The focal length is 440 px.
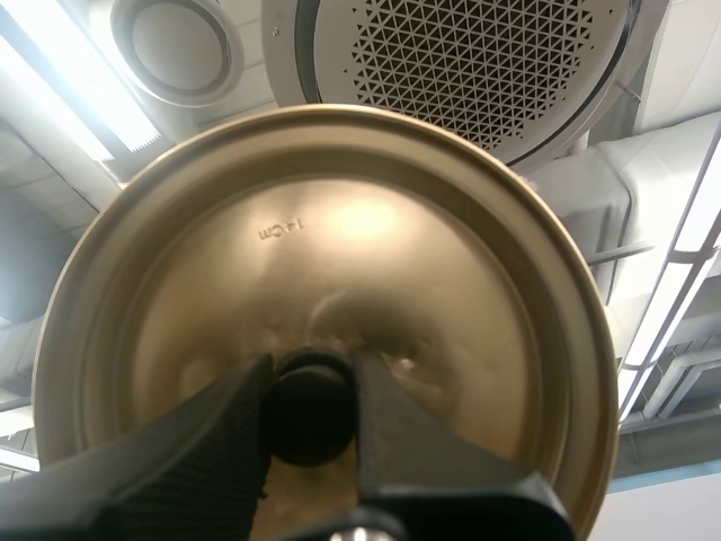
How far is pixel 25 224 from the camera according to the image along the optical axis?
2120mm

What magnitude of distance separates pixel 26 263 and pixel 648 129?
3.241 meters

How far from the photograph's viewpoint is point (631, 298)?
248.1 cm

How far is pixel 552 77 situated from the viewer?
45.56 inches

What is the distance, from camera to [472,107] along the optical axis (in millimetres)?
1182

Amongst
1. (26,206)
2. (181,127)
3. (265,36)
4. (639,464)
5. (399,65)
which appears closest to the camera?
(265,36)

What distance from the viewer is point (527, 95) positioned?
1189mm

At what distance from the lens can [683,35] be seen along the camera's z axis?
1754mm

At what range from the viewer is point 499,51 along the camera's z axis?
1.063m

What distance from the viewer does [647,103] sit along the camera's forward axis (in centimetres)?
197.8

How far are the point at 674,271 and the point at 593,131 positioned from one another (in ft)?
2.485

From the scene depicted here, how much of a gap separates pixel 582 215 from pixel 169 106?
1668mm

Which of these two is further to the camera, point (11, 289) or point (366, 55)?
point (11, 289)

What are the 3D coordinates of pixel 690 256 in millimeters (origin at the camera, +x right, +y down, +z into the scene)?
(1426, -57, 1925)

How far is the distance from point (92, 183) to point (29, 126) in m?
0.507

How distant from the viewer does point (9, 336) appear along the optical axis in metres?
2.628

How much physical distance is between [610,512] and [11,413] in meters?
3.552

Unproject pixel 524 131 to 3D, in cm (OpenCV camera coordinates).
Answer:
(46.1, -40.9, 129.3)

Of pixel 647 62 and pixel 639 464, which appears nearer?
pixel 647 62

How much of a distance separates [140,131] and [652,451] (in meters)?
5.823

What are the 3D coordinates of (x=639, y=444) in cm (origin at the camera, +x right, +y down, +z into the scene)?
(307.1, 199.2, 491.9)

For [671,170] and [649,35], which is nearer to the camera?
[649,35]

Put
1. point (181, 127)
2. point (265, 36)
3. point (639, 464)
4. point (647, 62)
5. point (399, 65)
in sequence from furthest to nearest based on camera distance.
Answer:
point (639, 464) → point (647, 62) → point (181, 127) → point (399, 65) → point (265, 36)
